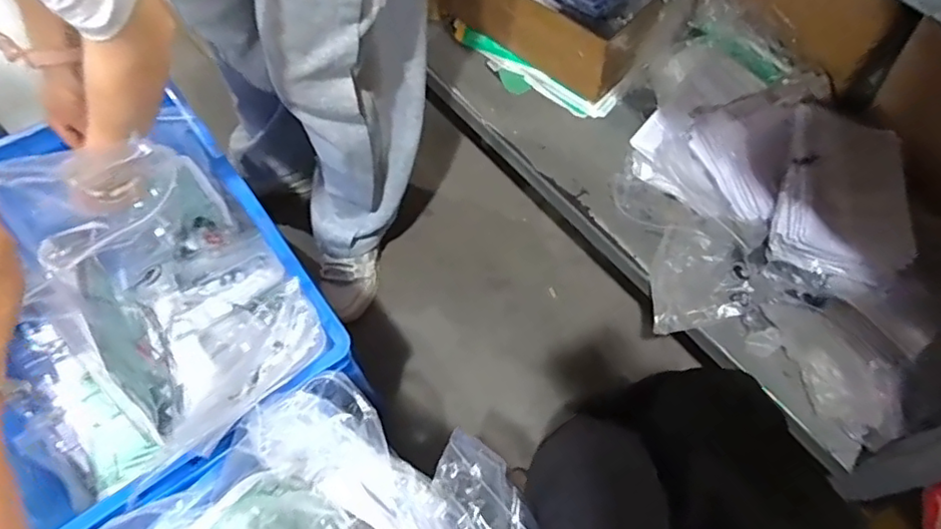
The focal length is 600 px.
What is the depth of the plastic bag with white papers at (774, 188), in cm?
87.1
